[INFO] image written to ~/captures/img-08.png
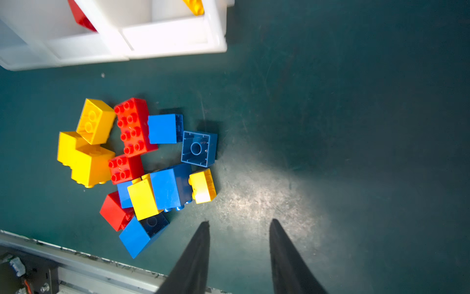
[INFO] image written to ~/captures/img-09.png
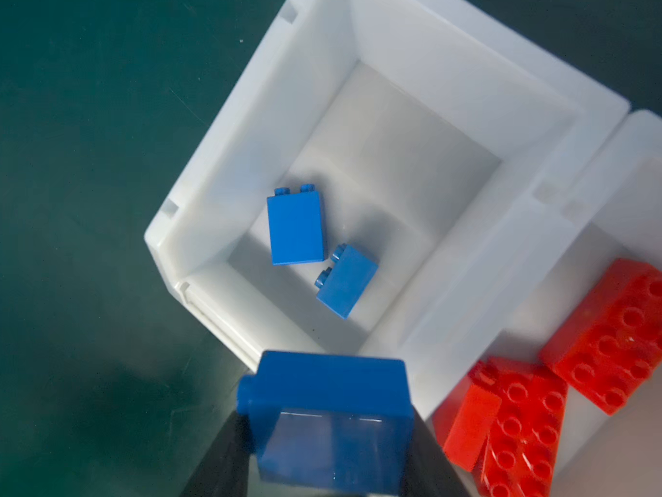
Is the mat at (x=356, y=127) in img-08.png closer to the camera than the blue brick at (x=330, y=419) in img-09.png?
no

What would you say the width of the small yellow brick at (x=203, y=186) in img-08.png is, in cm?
2.4

